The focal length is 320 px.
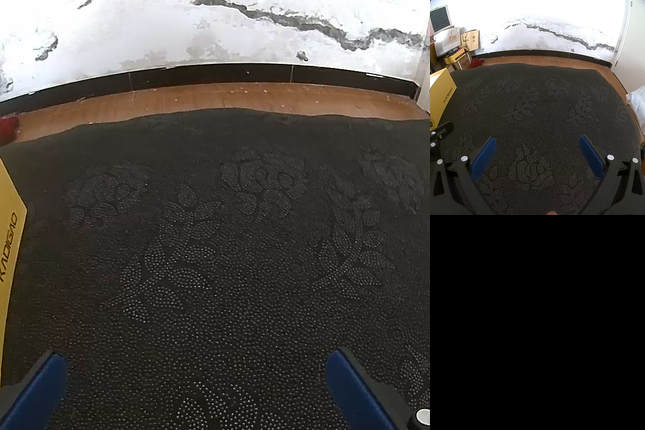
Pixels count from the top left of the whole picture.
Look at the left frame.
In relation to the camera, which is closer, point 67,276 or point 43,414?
point 43,414

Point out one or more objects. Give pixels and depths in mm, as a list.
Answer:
- wooden floor strip [218,98]: 1393 mm
- black patterned mat [218,287]: 238 mm

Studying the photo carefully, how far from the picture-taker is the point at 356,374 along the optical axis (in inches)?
3.44

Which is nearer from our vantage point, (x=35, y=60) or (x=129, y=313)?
(x=129, y=313)

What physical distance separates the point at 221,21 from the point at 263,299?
4.691ft

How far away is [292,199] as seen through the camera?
1.001 ft

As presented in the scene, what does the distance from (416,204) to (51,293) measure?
37.6 centimetres

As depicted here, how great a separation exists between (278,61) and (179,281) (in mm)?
1512

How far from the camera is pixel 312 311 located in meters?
0.224

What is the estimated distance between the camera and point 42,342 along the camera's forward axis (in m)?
0.202

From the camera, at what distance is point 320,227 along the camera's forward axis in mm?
281

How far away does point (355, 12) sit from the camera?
126.9cm

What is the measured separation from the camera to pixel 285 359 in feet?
0.653

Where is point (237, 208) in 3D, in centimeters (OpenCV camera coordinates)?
(2.1, -0.6, 29.6)

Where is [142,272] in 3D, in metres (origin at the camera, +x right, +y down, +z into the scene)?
(-0.057, 0.045, 0.247)

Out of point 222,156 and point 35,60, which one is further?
point 35,60

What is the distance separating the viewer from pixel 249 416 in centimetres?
17.2

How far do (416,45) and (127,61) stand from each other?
1565 millimetres
